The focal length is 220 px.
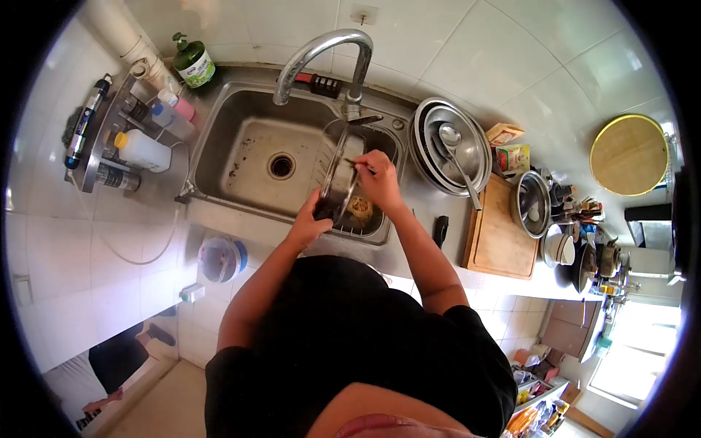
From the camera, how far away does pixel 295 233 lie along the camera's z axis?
0.43 m

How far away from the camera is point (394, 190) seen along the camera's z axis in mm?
399

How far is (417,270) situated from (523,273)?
2.030 feet

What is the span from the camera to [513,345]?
1.66 metres

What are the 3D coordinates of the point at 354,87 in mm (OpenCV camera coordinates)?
(18, -341, 477)

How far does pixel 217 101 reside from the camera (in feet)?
1.90

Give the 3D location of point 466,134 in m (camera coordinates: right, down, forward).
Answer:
(0.381, -0.289, 0.592)

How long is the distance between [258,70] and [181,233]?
105.1 cm

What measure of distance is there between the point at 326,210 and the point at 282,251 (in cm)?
12.1

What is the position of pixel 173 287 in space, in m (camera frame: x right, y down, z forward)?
(-1.091, 0.388, 1.052)

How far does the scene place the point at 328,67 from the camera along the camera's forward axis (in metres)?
0.55

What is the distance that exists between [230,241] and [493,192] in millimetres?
1245

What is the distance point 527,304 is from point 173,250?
3133 millimetres

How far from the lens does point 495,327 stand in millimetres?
1652

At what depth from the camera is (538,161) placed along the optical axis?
657mm

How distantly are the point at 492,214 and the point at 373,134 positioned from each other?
1.766ft

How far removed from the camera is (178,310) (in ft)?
4.34

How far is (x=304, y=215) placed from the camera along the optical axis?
0.44 meters
